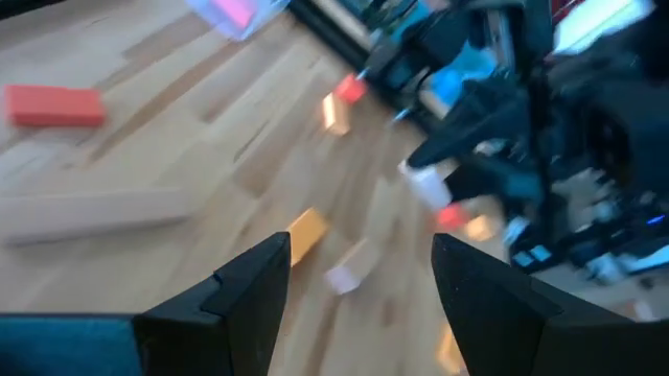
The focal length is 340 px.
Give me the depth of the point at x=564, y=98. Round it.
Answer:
21 centimeters
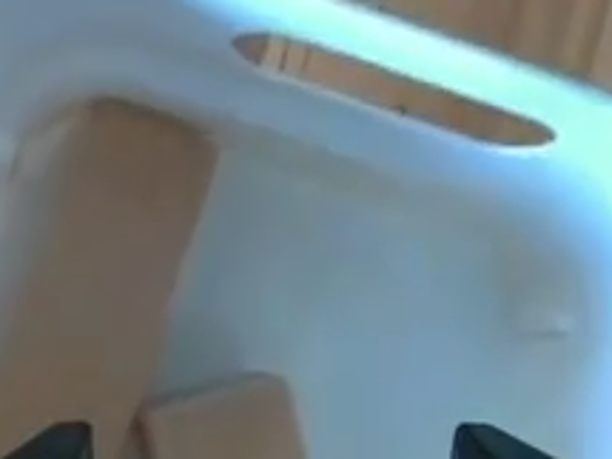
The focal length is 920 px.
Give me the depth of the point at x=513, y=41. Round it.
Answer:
24 centimeters
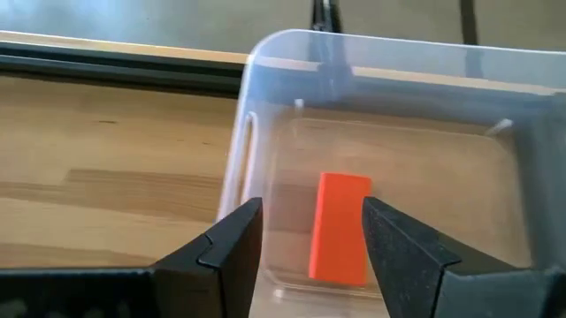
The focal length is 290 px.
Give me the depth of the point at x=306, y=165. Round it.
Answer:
21 centimeters
